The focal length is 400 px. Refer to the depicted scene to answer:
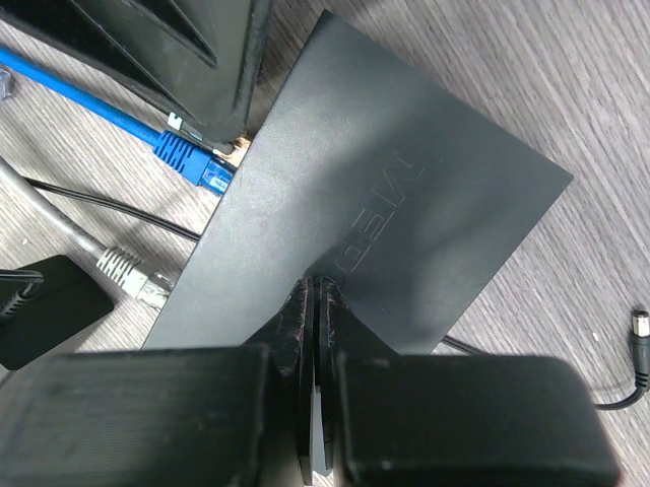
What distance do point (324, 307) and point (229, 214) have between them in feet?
0.184

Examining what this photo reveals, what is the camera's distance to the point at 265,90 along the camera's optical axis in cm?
15.8

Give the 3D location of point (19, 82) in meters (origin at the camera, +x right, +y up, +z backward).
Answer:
(-0.130, 0.068, -0.166)

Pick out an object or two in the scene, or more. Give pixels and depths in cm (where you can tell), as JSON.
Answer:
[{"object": "switch", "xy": [376, 172], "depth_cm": 13.7}, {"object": "thin black cord", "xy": [641, 357]}, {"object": "adapter brick", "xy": [41, 304], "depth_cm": 16.0}, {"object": "grey plug", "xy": [127, 269], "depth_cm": 16.8}]

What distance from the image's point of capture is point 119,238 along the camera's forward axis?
0.600 feet

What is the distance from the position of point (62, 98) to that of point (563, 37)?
0.653 feet

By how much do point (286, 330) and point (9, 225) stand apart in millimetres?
171

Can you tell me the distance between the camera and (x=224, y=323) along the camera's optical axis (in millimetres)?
158

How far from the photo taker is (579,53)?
0.468 ft

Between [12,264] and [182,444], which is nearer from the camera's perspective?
[182,444]

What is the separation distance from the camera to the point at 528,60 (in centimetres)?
14.5

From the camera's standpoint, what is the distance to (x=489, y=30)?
0.471 ft

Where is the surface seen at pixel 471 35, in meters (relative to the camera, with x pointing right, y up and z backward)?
(0.053, 0.076, -0.144)

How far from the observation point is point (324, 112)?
13.2 centimetres

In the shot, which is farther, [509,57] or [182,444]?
[509,57]

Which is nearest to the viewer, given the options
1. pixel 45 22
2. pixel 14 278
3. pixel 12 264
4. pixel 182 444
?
pixel 182 444

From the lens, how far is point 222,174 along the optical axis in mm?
162
